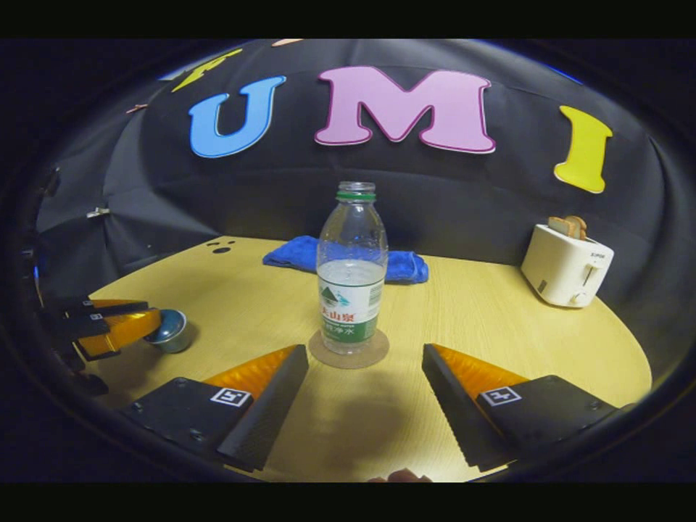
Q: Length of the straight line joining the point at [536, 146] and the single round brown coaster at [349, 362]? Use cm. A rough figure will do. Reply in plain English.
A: About 55 centimeters apart.
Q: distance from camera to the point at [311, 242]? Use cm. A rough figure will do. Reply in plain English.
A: The point at [311, 242] sits about 49 centimeters away.
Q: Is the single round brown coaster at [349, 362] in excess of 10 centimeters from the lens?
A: yes
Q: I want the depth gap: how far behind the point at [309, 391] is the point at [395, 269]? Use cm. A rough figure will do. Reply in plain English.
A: Just about 22 centimeters.
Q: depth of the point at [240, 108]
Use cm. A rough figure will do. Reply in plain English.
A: Maybe 39 centimeters.
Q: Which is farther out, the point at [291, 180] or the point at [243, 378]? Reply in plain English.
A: The point at [291, 180] is further.
